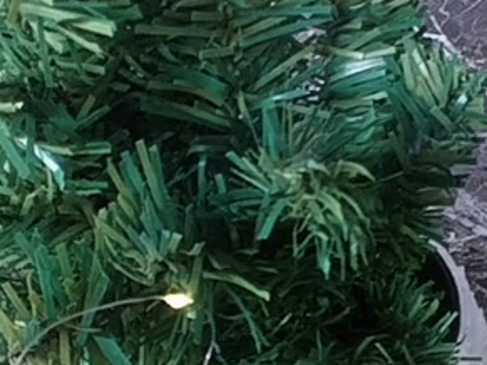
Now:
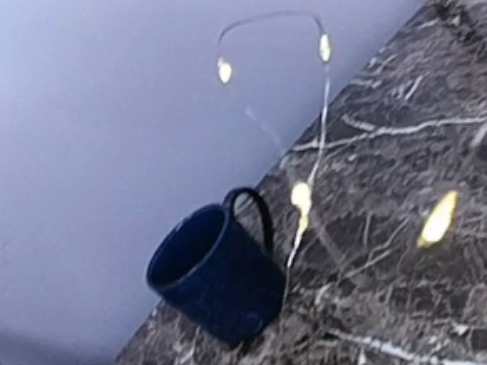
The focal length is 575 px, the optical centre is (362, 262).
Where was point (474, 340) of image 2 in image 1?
hidden
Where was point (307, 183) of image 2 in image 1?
hidden
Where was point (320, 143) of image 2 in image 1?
hidden
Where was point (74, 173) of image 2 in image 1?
out of view
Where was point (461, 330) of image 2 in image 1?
hidden
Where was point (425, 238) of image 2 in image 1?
hidden
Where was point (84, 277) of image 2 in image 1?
out of view
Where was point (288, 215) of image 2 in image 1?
hidden
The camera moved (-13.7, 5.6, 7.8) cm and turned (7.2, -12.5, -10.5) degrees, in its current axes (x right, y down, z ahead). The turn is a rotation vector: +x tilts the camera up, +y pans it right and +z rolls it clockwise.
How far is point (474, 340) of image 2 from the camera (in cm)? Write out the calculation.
Match in image 1: hidden, so can't triangulate
Depth by eye: about 33.6 cm
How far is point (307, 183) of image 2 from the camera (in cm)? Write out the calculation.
Match in image 1: hidden, so can't triangulate
Depth by eye: about 58.0 cm
